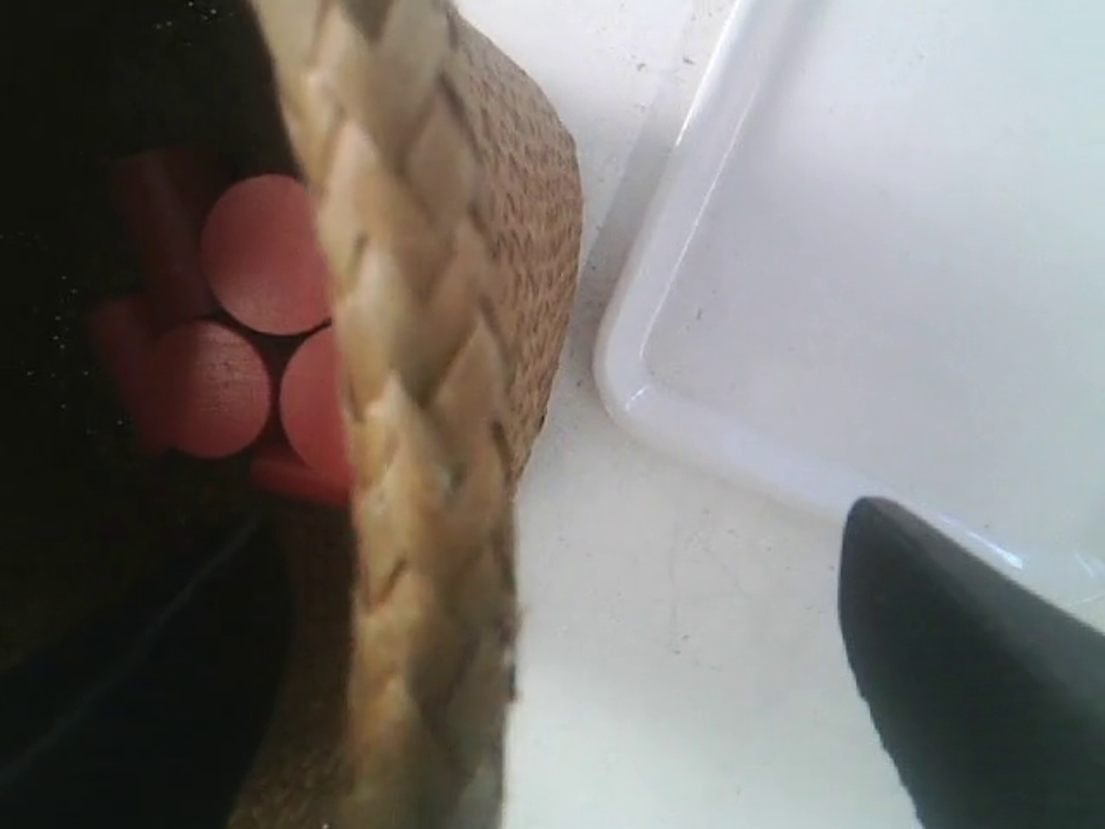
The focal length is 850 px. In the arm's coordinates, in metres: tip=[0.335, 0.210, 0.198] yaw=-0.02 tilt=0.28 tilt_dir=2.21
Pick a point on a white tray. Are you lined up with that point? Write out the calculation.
White tray: pixel (857, 310)
Going straight down, the gripper lands at: (630, 401)
Offset right in the image ~ 0.075 m
Offset up in the image ~ 0.035 m
Image right, in the arm's axes = (cos(yaw), sin(yaw)) = (cos(-0.02), sin(-0.02)) = (1.000, -0.020)
Image up, in the arm's axes = (-sin(yaw), cos(yaw)) = (0.020, 1.000)
Move = offset right * image right + offset up * image up = 0.075 * (1.000, -0.020) + 0.035 * (0.020, 1.000) = (0.076, 0.034) m
Goal = tip + move = (0.335, 0.210) + (0.076, 0.034) = (0.411, 0.244) m
Distance to move = sqrt(0.076**2 + 0.034**2) = 0.083 m
Lined up (within 0.02 m)? 0.083 >= 0.02, so no
